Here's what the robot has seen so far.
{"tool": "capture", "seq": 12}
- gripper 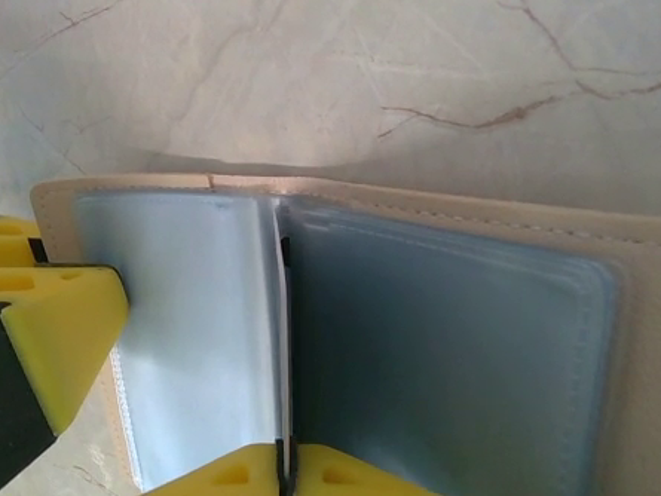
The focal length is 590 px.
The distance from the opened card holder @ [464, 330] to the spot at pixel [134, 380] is 10.7 cm.
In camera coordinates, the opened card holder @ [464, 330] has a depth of 10.0 cm.
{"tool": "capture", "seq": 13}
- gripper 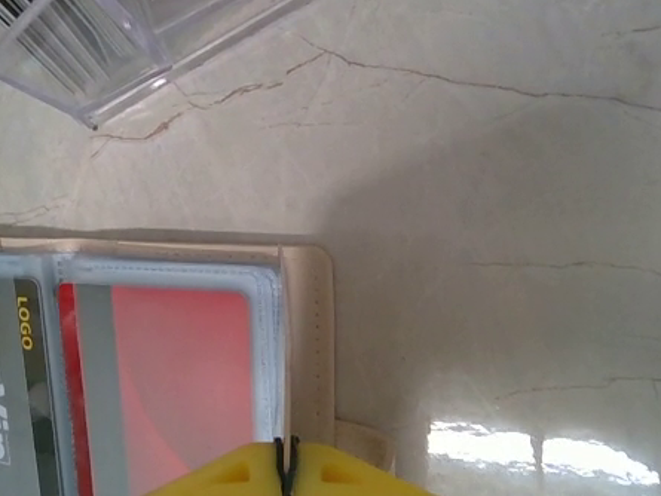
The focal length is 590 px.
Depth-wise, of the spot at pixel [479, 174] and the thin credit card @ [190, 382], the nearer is the spot at pixel [479, 174].
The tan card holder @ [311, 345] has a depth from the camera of 13.6 cm.
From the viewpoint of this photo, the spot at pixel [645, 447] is 11.8 cm away.
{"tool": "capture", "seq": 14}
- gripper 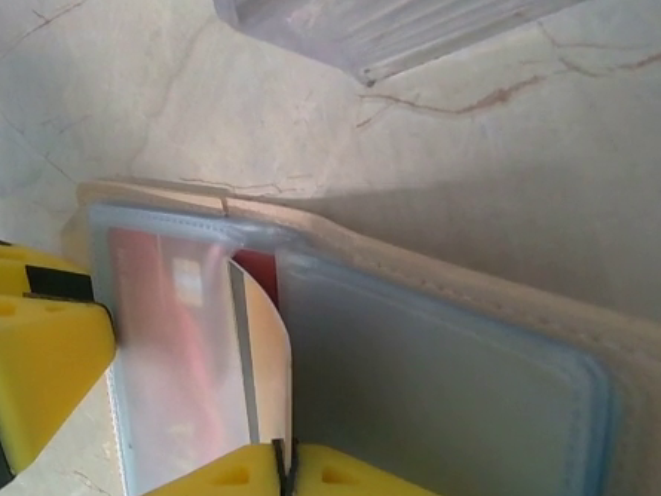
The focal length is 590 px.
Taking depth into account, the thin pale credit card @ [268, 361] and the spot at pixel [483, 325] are 4.9 cm apart.
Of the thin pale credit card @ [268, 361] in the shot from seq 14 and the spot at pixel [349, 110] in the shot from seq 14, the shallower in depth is the spot at pixel [349, 110] in the shot from seq 14.
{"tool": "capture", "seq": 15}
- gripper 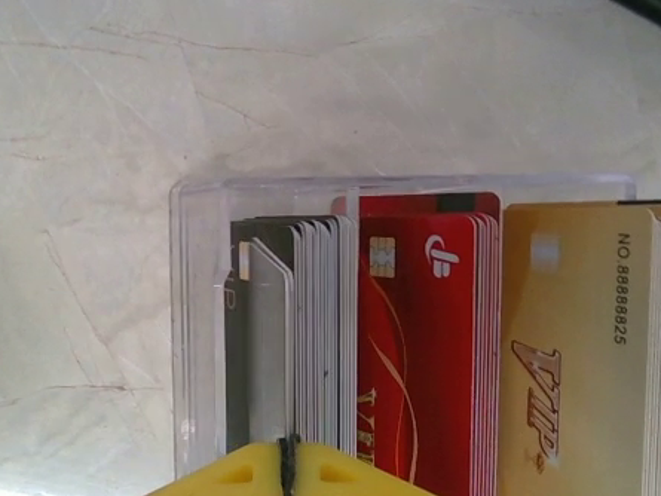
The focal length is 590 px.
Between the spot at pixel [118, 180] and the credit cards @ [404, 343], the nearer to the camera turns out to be the credit cards @ [404, 343].
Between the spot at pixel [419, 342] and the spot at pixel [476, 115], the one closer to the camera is the spot at pixel [419, 342].
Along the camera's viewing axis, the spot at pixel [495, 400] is 14.6 cm out.
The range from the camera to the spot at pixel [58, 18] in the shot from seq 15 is 18.2 cm.
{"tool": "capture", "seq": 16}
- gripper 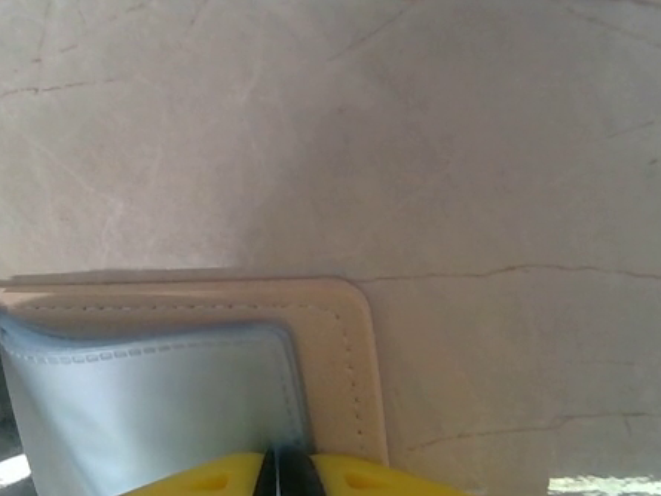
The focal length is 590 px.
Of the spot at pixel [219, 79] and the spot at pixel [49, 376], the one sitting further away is the spot at pixel [49, 376].
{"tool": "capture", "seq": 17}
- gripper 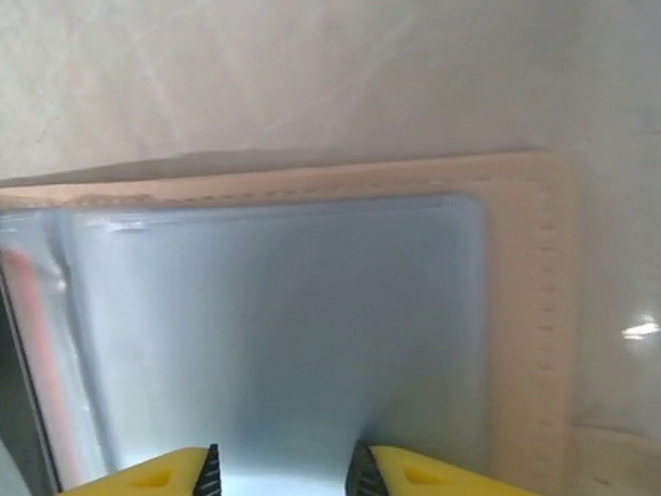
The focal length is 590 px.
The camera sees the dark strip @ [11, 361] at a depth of 10.7 cm.
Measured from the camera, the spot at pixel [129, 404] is 10.5 cm away.
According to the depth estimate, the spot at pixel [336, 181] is 8.4 cm from the camera.
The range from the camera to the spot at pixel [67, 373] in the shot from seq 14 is 13.4 cm.
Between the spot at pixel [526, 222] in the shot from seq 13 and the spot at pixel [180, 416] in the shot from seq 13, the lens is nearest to the spot at pixel [526, 222] in the shot from seq 13.
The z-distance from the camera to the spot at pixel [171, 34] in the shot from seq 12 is 13.5 cm.
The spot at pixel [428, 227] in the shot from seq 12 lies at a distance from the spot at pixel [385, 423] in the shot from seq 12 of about 4.1 cm.
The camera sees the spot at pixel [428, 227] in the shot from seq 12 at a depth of 10.1 cm.
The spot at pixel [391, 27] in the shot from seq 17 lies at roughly 7.6 cm from the camera.
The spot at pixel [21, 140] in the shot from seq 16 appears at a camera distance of 7.8 cm.
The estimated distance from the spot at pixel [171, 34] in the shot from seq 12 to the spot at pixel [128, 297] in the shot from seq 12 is 6.9 cm.
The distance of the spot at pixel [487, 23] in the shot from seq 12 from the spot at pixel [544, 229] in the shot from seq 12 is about 3.3 cm.
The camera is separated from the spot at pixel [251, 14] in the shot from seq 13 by 13.3 cm.
